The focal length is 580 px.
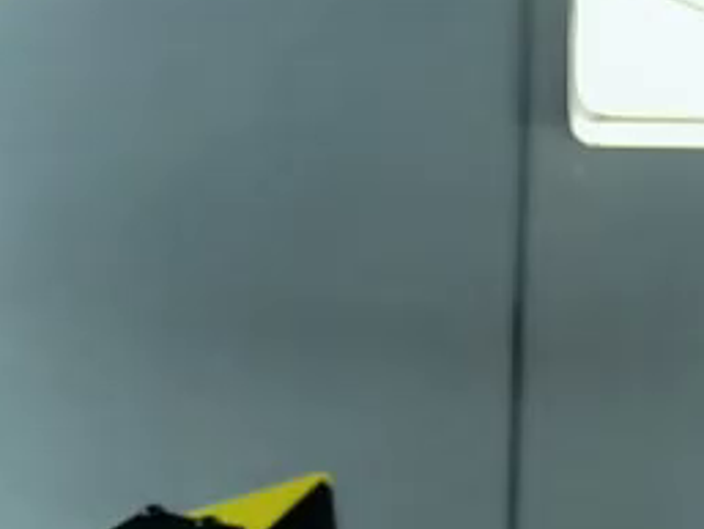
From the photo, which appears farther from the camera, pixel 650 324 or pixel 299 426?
pixel 299 426

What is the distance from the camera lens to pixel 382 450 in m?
0.340

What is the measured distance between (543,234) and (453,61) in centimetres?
11.6

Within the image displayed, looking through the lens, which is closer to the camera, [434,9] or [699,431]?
[699,431]

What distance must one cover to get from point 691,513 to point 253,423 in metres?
0.279

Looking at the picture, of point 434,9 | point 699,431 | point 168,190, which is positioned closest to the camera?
point 699,431

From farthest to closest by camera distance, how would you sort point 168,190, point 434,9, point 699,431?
point 168,190 > point 434,9 > point 699,431

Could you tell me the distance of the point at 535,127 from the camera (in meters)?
0.312

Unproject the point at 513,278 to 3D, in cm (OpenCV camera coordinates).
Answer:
(9.0, 0.8, 31.5)

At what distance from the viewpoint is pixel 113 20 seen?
411 millimetres

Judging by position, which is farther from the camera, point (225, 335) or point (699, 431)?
point (225, 335)

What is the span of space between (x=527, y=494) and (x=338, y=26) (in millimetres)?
309

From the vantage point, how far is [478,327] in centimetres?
32.2

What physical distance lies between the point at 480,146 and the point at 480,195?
29mm

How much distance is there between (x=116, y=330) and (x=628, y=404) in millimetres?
348

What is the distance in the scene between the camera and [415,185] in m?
0.333

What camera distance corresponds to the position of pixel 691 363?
283 millimetres

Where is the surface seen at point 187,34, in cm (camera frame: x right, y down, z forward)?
(-12.7, -15.9, 38.6)

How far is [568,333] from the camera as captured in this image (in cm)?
30.6

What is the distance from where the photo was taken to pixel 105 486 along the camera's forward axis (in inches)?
16.26

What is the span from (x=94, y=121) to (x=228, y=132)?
0.427ft

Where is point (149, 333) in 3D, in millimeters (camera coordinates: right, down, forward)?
(-146, 46, 393)

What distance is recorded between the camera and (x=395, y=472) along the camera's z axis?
33.8 centimetres
